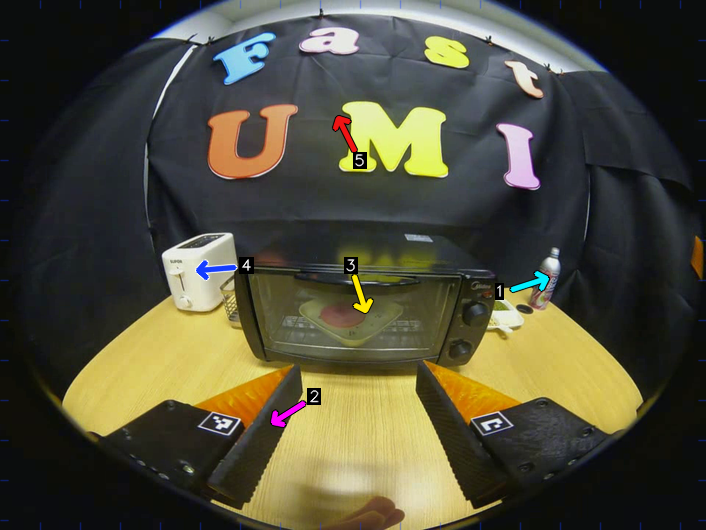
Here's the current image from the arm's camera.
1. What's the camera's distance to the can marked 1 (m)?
0.434 metres
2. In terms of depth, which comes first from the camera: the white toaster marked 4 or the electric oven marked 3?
The electric oven
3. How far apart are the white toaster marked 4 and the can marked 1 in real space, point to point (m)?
0.792 metres
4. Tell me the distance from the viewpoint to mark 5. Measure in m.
0.576 metres
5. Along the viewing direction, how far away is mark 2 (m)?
0.084 metres
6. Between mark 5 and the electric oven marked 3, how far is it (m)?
0.640 metres
